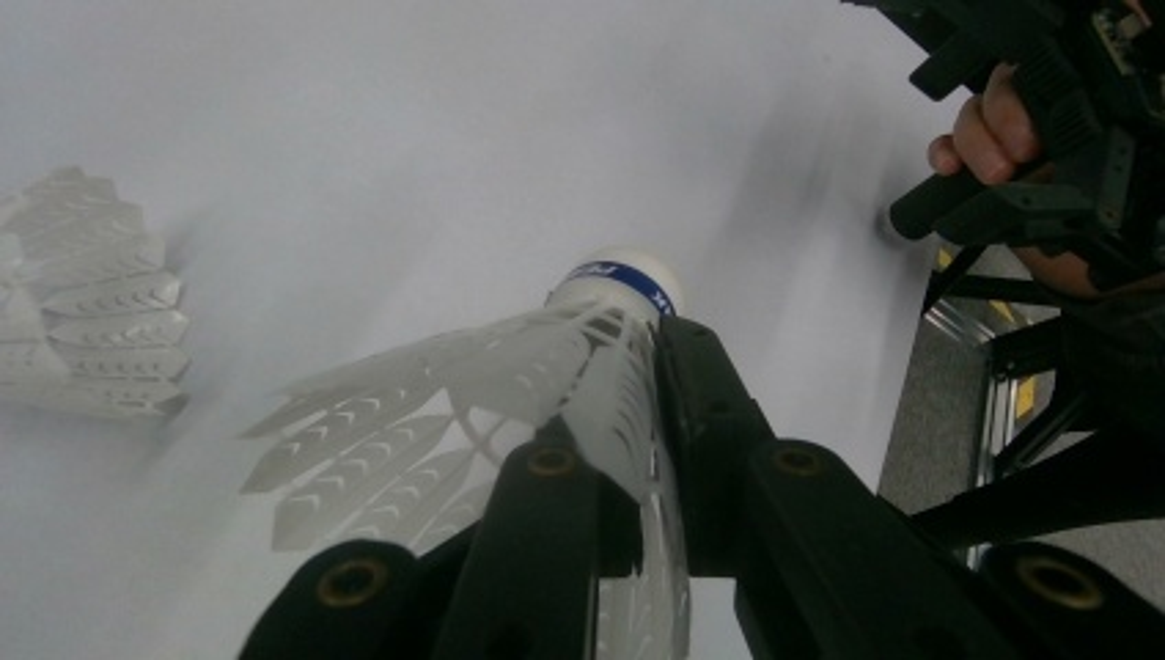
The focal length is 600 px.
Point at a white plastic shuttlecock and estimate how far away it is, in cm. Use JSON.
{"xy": [94, 361], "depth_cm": 14.2}
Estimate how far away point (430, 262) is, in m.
0.223
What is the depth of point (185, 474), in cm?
17.2
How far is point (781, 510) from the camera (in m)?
0.062
